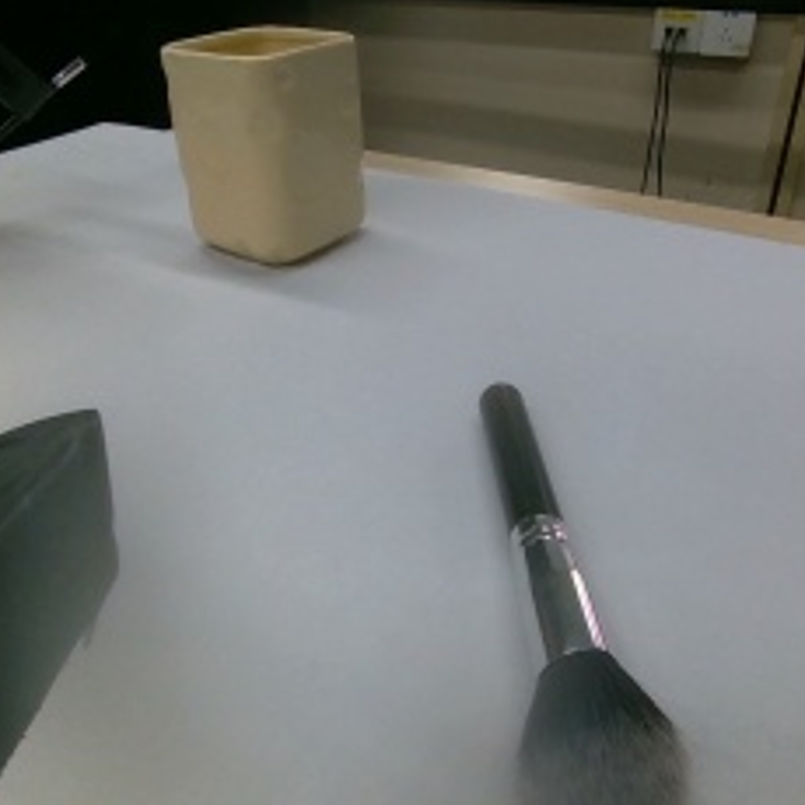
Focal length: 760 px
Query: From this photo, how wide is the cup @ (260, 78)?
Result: Something like 0.10 m.
